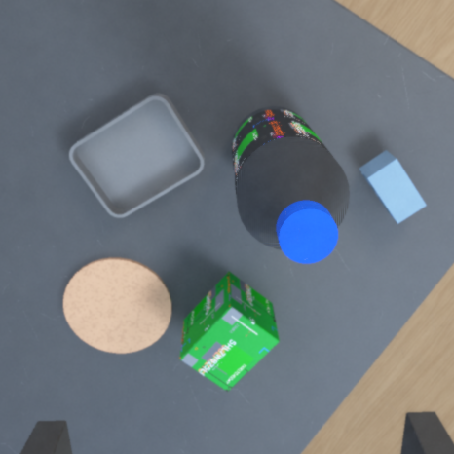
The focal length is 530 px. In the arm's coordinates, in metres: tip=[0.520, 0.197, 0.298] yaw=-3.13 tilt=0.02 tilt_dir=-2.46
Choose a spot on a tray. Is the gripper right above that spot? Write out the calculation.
Tray: at (137, 156)
Where the gripper would land: (223, 137)
Gap right in the image ~ -0.071 m
Gap up in the image ~ -0.013 m
Image right, in the arm's axes = (cos(yaw), sin(yaw)) = (cos(-3.13), sin(-3.13)) = (-1.000, -0.012)
Image up, in the arm's axes = (-sin(yaw), cos(yaw)) = (0.012, -1.000)
Move = gap right * image right + gap up * image up = -0.071 * (-1.000, -0.012) + (-0.013) * (0.012, -1.000) = (0.071, 0.014) m
New position = tip + move = (0.520, 0.197) + (0.071, 0.014) = (0.591, 0.211) m
Distance to move = sqrt(0.071**2 + 0.014**2) = 0.072 m
Lined up (within 0.02 m)? 0.072 >= 0.02, so no
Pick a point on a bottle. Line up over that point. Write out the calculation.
Bottle: at (287, 184)
Where the gripper would land: (223, 137)
Gap right in the image ~ 0.034 m
Gap up in the image ~ 0.009 m (measured in the arm's xy plane; from this camera angle, the point appears below the landing spot)
Image right, in the arm's axes = (cos(yaw), sin(yaw)) = (cos(-3.13), sin(-3.13)) = (-1.000, -0.012)
Image up, in the arm's axes = (-sin(yaw), cos(yaw)) = (0.012, -1.000)
Move = gap right * image right + gap up * image up = 0.034 * (-1.000, -0.012) + 0.009 * (0.012, -1.000) = (-0.034, -0.009) m
New position = tip + move = (0.520, 0.197) + (-0.034, -0.009) = (0.486, 0.188) m
Distance to move = sqrt((-0.034)**2 + (-0.009)**2) = 0.035 m
Lined up before the move (within 0.02 m)? 0.035 >= 0.02, so no
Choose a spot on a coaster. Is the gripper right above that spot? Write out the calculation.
Coaster: at (117, 305)
Where the gripper would land: (223, 137)
Gap right in the image ~ -0.102 m
Gap up in the image ~ -0.153 m
Image right, in the arm's axes = (cos(yaw), sin(yaw)) = (cos(-3.13), sin(-3.13)) = (-1.000, -0.012)
Image up, in the arm's axes = (-sin(yaw), cos(yaw)) = (0.012, -1.000)
Move = gap right * image right + gap up * image up = -0.102 * (-1.000, -0.012) + (-0.153) * (0.012, -1.000) = (0.100, 0.154) m
New position = tip + move = (0.520, 0.197) + (0.100, 0.154) = (0.620, 0.351) m
Distance to move = sqrt(0.100**2 + 0.154**2) = 0.184 m
Lined up (within 0.02 m)? 0.184 >= 0.02, so no
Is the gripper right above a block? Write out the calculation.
Block: at (393, 186)
Where the gripper would land: (223, 137)
Gap right in the image ~ 0.136 m
Gap up in the image ~ -0.037 m
Image right, in the arm's axes = (cos(yaw), sin(yaw)) = (cos(-3.13), sin(-3.13)) = (-1.000, -0.012)
Image up, in the arm's axes = (-sin(yaw), cos(yaw)) = (0.012, -1.000)
Move = gap right * image right + gap up * image up = 0.136 * (-1.000, -0.012) + (-0.037) * (0.012, -1.000) = (-0.136, 0.035) m
New position = tip + move = (0.520, 0.197) + (-0.136, 0.035) = (0.384, 0.232) m
Distance to move = sqrt((-0.136)**2 + 0.035**2) = 0.140 m
Lined up (within 0.02 m)? 0.140 >= 0.02, so no
